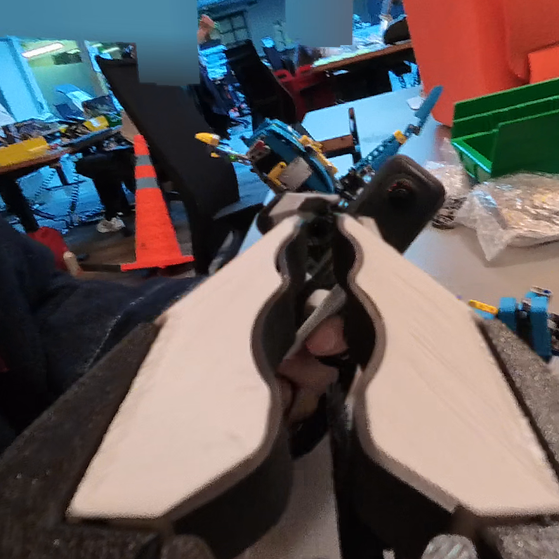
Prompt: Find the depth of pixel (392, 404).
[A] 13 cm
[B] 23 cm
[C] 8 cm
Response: C

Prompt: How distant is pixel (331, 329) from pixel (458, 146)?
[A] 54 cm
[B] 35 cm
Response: A

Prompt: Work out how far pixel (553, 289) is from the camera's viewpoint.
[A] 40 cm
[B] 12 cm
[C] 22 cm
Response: A

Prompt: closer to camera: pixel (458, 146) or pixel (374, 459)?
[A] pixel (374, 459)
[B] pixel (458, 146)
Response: A

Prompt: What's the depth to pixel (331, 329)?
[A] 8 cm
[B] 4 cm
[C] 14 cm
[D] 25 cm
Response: D

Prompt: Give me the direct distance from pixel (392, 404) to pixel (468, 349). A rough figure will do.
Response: 2 cm.

